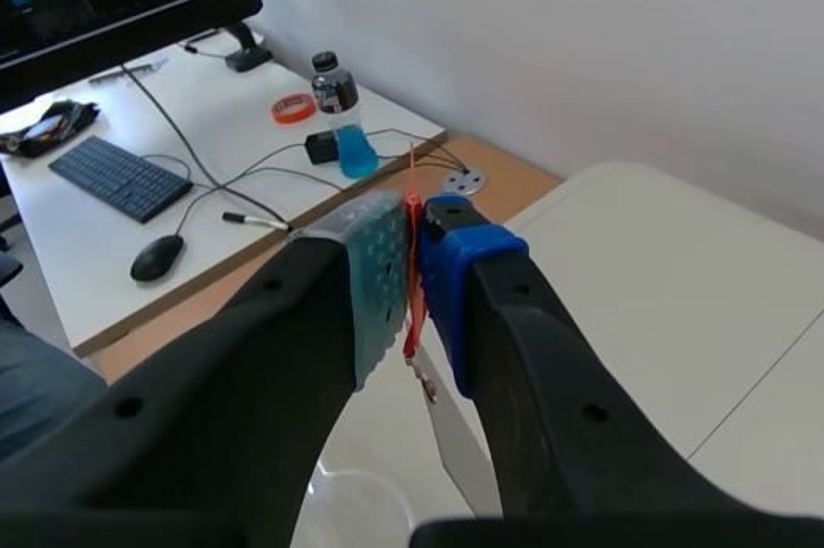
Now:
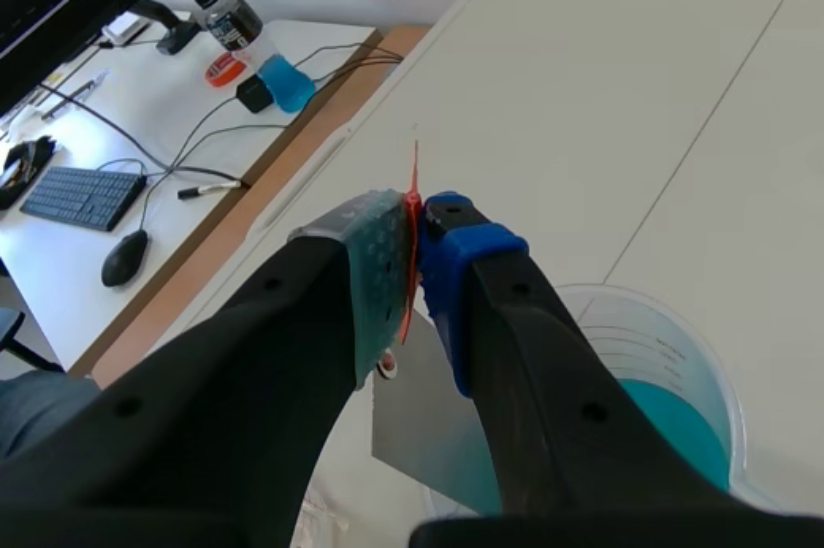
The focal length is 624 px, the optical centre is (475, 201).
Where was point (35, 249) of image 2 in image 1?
[59, 211]
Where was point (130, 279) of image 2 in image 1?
[158, 279]
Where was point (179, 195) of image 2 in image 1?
[224, 216]
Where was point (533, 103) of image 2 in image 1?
[625, 300]
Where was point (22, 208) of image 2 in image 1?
[52, 165]
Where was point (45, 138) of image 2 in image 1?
[92, 105]
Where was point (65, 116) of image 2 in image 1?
[114, 87]
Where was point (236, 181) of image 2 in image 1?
[284, 223]
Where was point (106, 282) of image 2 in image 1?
[134, 275]
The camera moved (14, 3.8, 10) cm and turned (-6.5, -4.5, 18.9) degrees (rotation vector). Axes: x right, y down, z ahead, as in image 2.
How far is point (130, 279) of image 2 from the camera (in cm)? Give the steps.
Match in image 1: (158, 279)
Lens distortion: small
With the camera's turn undone = (158, 279) rotated by (6.5, 4.5, -18.9) degrees = (250, 293)
Disparity in x = 250 − 130 = 120 px
Pixels from centre = 250 − 475 = -225 px
Depth = (focal length × move right − pixels from centre × move ahead) / disparity = (624 × 14 − (-225) × 10) / 120 = (8736 − (-2250)) / 120 = 10986 / 120 = 91.5 cm
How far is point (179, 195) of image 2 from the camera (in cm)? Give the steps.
Match in image 1: (224, 216)
Lens distortion: small
With the camera's turn undone = (224, 216) rotated by (6.5, 4.5, -18.9) degrees = (286, 217)
Disparity in x = 286 − 179 = 107 px
Pixels from centre = 286 − 475 = -189 px
Depth = (focal length × move right − pixels from centre × move ahead) / disparity = (624 × 14 − (-189) × 10) / 107 = (8736 − (-1890)) / 107 = 10626 / 107 = 99.3 cm
